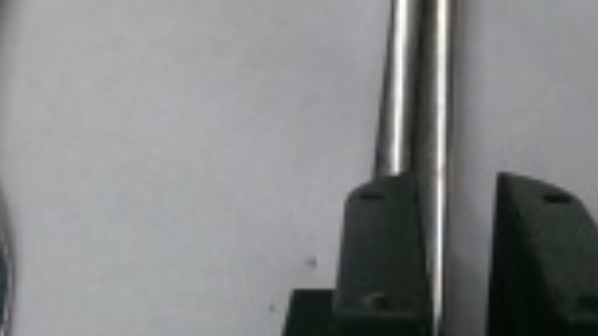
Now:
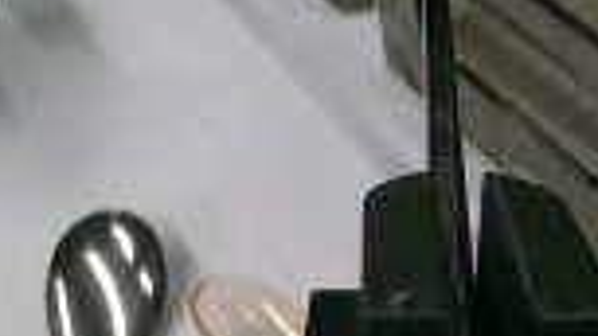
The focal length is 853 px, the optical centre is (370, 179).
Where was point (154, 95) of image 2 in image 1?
out of view
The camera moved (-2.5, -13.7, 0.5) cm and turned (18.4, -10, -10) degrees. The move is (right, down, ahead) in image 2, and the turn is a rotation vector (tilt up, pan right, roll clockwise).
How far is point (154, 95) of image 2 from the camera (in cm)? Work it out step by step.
Match in image 1: out of view, so can't triangulate
Depth by eye ≈ 31.1 cm
